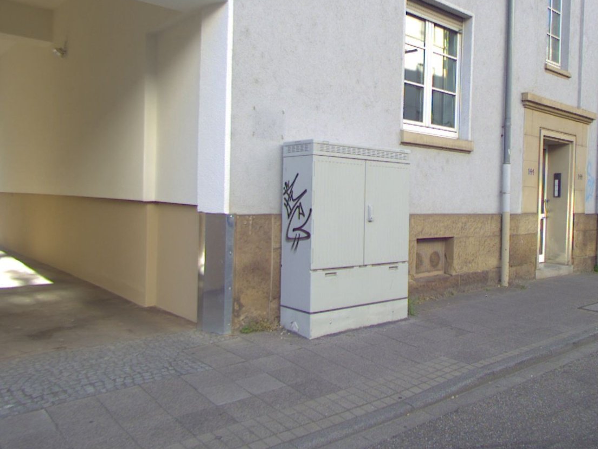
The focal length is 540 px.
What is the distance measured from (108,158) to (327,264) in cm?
371

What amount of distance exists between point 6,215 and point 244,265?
950cm

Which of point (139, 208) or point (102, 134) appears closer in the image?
point (139, 208)

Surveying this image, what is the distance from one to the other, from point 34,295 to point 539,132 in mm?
7763

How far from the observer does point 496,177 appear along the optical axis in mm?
7932

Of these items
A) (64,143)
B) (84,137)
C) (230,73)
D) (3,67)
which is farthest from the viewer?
(3,67)

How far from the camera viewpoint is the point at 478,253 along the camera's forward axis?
7.66 metres

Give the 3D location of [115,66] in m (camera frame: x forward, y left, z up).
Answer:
(7.09, 2.31, 1.94)

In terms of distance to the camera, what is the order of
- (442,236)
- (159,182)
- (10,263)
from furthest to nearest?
1. (10,263)
2. (442,236)
3. (159,182)

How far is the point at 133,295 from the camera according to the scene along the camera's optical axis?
690cm

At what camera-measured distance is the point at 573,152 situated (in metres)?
9.44

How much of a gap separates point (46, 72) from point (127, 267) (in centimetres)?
457

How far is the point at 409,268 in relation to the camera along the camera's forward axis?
5935 mm

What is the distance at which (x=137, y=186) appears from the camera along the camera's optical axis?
258 inches

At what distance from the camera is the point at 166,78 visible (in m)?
6.21

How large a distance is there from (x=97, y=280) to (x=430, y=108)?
521 cm

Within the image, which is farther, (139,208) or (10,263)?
(10,263)

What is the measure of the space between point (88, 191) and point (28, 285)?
142 cm

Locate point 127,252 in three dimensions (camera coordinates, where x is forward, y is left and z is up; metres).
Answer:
(7.07, 2.13, -0.33)

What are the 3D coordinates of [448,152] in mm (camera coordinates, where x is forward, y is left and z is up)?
(7178, -2052, 947)

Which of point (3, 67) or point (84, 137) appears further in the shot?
point (3, 67)

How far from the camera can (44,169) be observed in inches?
389

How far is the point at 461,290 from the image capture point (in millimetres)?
7432
